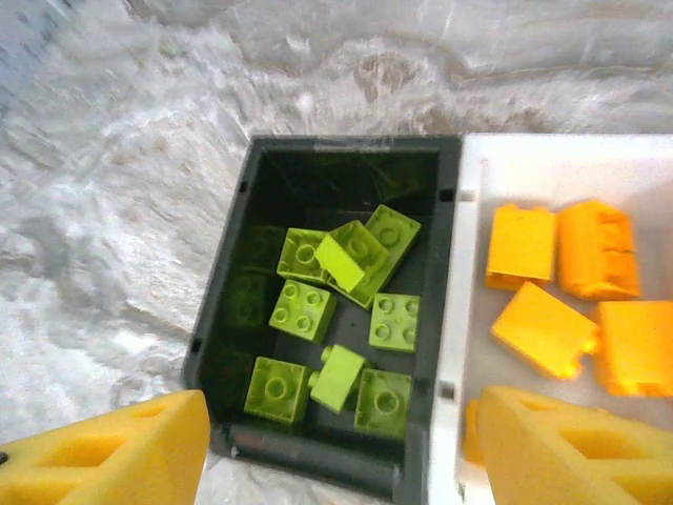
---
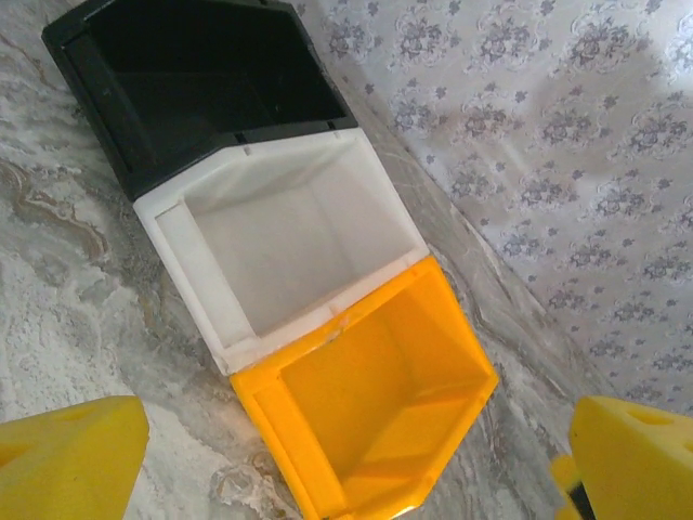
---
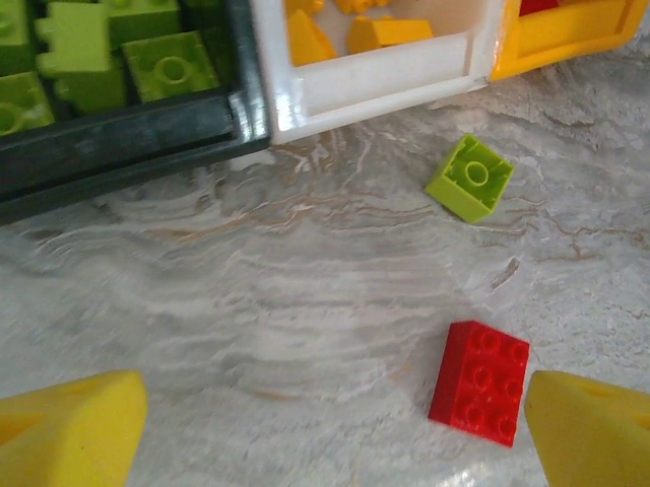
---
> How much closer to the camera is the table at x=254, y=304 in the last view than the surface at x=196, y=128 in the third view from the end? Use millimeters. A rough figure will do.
191
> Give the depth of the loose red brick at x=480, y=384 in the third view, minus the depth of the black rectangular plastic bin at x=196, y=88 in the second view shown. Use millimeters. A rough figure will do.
-181
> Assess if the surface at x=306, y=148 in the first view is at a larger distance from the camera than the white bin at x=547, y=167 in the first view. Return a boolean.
True
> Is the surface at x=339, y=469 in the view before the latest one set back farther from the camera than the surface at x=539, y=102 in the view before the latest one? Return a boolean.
False
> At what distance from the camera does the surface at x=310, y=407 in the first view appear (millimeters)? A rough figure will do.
250
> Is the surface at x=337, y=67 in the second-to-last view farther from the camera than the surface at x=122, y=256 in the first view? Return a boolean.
True
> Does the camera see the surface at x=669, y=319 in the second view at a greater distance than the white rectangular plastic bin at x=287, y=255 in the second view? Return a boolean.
True
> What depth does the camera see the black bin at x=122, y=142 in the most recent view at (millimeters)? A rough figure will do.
142
